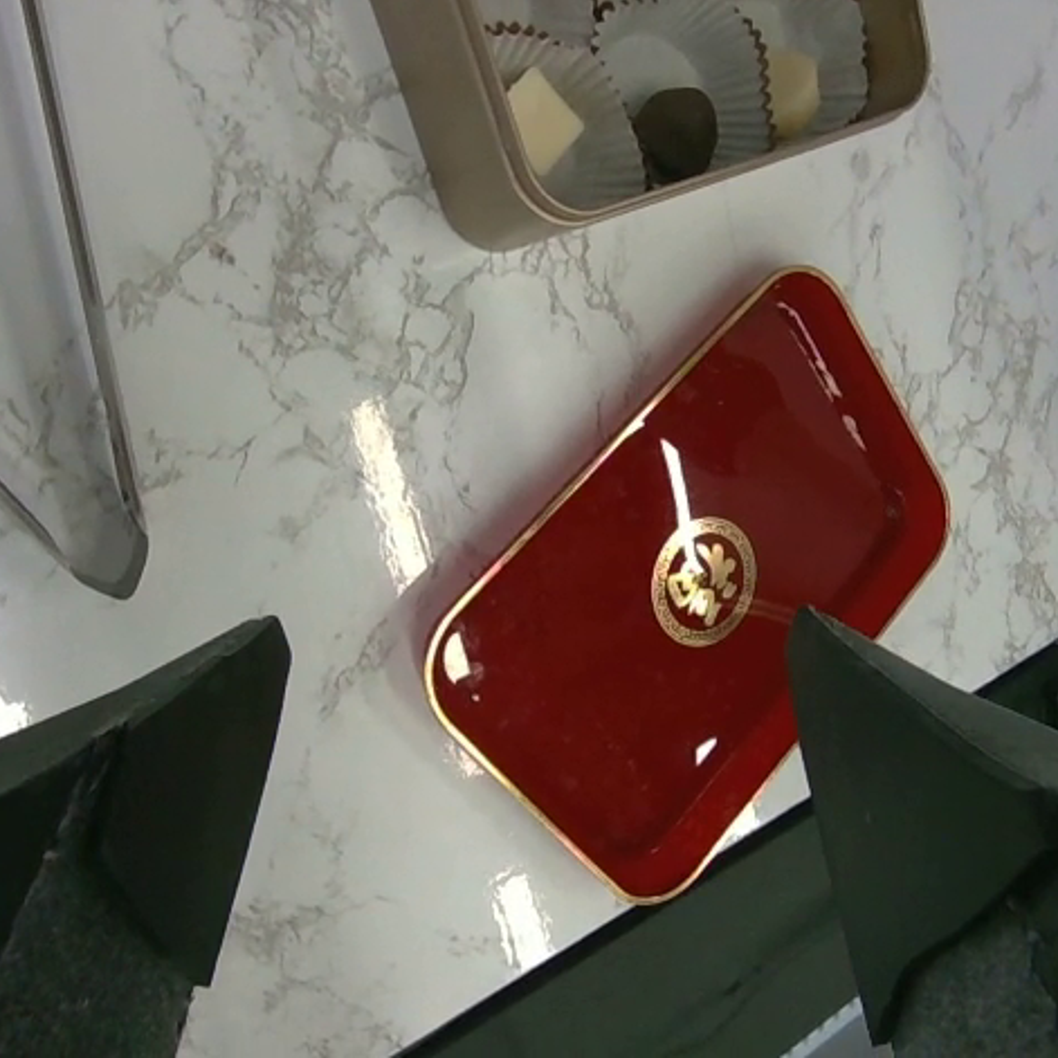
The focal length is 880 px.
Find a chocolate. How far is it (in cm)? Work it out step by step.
Position in the image: (675, 124)
Edges: (665, 90), (693, 175)
Apparent size = √((693 − 665)² + (175 − 90)²) = 89 px
Real size ≈ 3.1 cm
Distance from the camera = focal length × real size / apparent size = 880 × 3.1 / 89 = 30.7 cm
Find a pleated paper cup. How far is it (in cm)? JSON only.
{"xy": [600, 171], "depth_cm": 30.9}
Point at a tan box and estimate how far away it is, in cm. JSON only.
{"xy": [499, 205], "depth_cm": 27.3}
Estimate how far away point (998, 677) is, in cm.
49.0
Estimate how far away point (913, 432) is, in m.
0.40
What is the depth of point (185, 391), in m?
0.27
